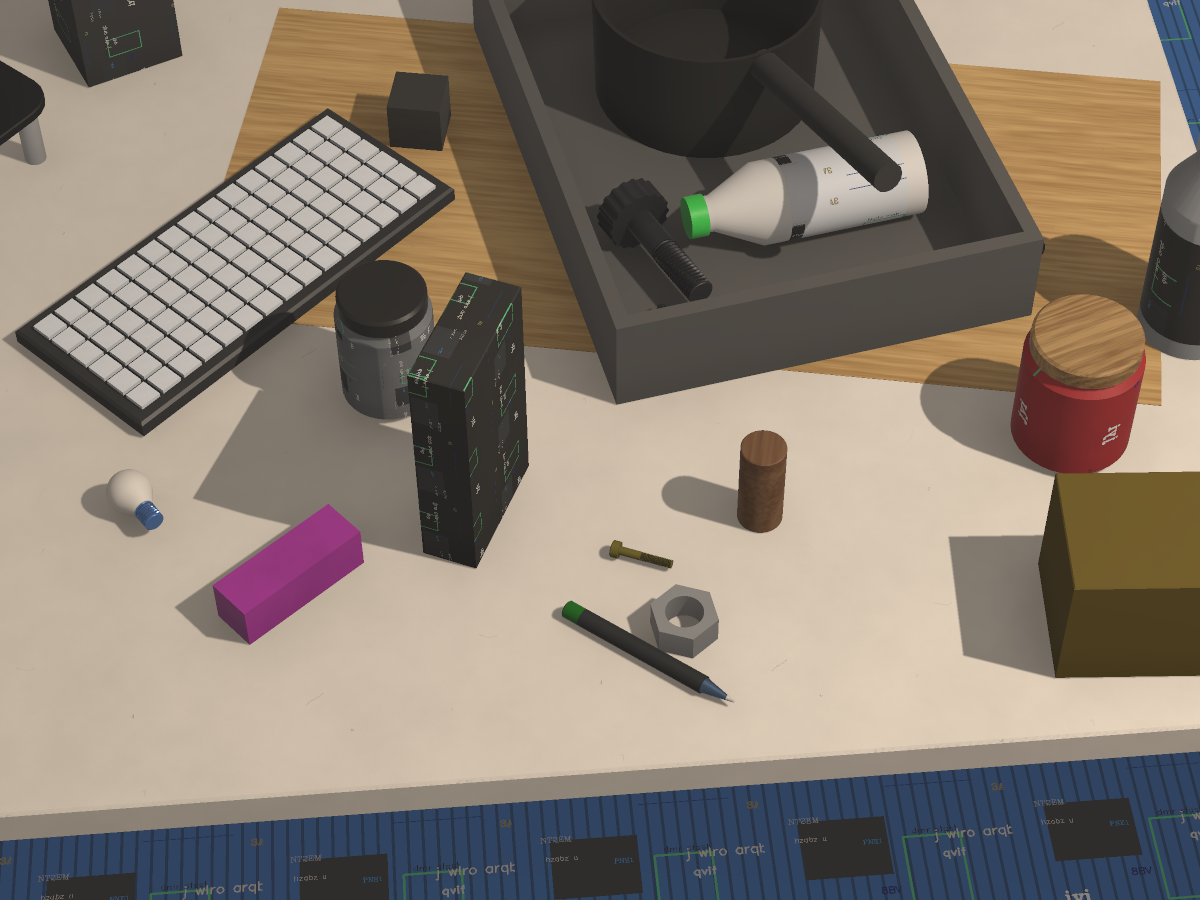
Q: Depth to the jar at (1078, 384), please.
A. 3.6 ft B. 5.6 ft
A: B. 5.6 ft
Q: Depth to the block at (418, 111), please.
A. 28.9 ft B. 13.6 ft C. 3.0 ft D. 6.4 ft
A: D. 6.4 ft
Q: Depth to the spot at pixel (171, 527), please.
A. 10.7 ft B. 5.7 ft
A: B. 5.7 ft
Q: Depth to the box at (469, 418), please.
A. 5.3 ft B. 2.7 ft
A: A. 5.3 ft
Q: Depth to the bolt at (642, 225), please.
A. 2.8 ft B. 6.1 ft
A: B. 6.1 ft
